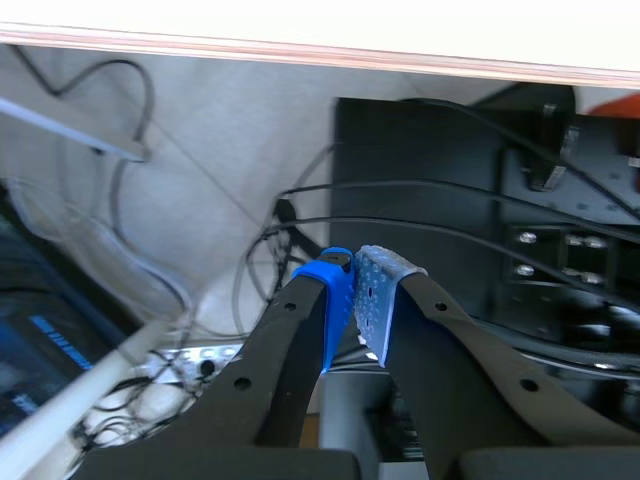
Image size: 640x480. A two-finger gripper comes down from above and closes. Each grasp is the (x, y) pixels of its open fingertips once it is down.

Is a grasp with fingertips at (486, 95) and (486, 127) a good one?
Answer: No

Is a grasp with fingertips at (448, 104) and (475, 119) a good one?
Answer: No

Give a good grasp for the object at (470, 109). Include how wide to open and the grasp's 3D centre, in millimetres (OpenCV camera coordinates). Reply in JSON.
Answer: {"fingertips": [[456, 126], [465, 92]], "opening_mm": 32, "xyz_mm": [127, -128, 360]}

